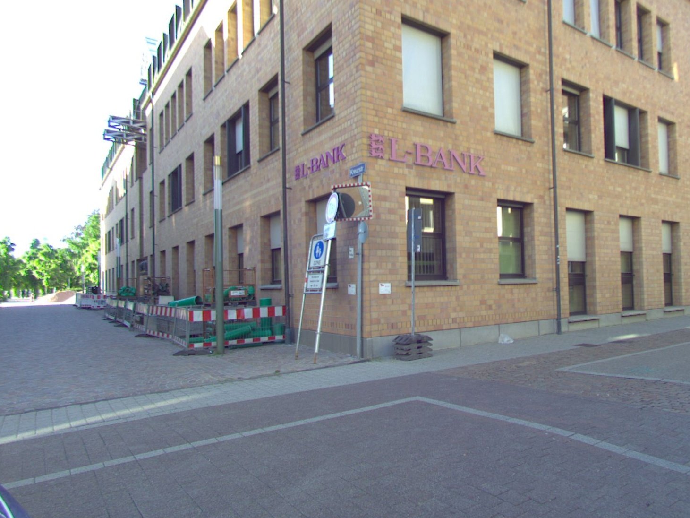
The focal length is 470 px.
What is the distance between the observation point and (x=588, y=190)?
13954 mm

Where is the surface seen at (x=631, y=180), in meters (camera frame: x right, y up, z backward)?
(9.66, 2.57, -15.36)

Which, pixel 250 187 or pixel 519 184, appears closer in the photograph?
pixel 519 184

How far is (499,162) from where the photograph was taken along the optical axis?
38.9 ft

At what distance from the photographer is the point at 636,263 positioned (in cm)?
1582

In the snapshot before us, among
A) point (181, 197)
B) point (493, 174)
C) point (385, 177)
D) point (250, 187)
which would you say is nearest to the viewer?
point (385, 177)

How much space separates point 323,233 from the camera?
38.3 feet

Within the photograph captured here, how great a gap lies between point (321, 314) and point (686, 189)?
16686 millimetres

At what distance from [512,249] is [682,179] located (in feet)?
32.6

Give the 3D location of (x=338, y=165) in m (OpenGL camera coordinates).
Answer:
(-0.12, 1.98, -10.38)

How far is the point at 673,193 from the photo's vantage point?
1705 cm

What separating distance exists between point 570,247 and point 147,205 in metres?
25.5

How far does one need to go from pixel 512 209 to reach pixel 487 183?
192 cm

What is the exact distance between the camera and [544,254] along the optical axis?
41.5 ft

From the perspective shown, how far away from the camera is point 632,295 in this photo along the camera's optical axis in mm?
15893

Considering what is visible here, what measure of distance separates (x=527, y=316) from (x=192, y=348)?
8.37m

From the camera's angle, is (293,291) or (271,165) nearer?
(293,291)

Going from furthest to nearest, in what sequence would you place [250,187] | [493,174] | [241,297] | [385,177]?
[250,187], [241,297], [493,174], [385,177]

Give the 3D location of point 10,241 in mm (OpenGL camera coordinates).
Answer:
(-48814, 2485, -72362)

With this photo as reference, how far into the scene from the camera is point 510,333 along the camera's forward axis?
38.3ft

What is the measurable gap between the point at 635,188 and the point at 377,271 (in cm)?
1124

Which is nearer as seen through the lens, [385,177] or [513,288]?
[385,177]

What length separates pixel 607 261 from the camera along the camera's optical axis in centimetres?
1436
